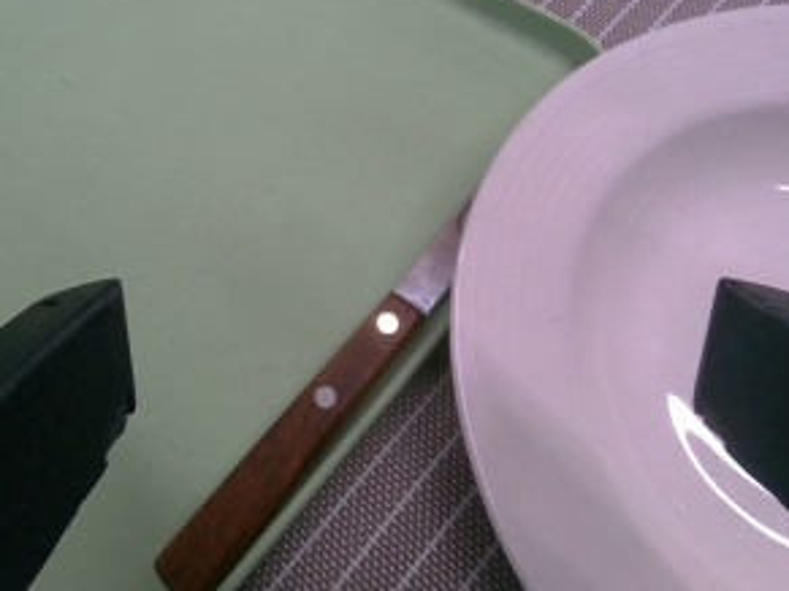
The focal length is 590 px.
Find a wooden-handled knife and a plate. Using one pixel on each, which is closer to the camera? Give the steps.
Wooden-handled knife: at (215, 538), depth ≈ 15.0 cm
Plate: at (719, 158), depth ≈ 17.7 cm
Comparison: 15.0 < 17.7
Closer to the camera: wooden-handled knife
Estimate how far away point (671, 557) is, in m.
0.14
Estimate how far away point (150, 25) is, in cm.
24.2
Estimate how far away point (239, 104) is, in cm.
22.2
